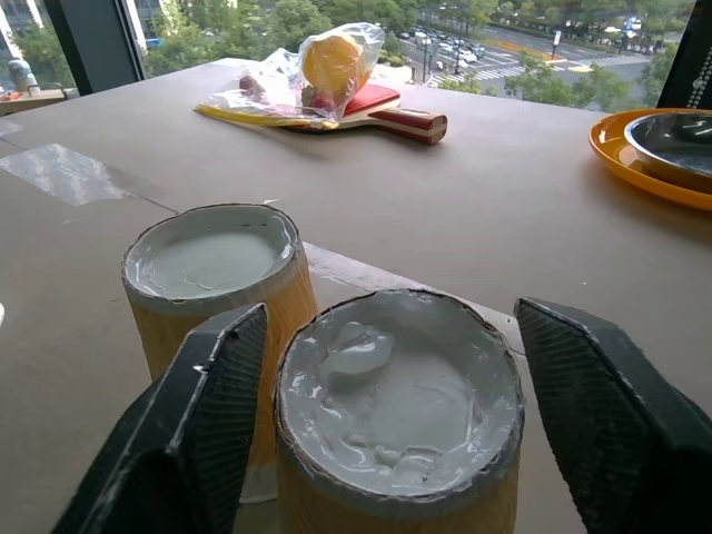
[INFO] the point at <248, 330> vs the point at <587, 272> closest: point at <248, 330>
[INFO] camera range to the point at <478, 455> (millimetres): 79
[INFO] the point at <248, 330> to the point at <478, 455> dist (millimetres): 53
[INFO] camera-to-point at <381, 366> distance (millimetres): 98
